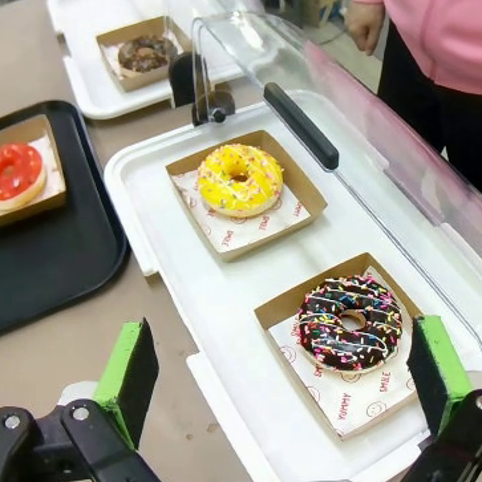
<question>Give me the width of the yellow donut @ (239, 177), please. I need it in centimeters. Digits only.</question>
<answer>9.1</answer>
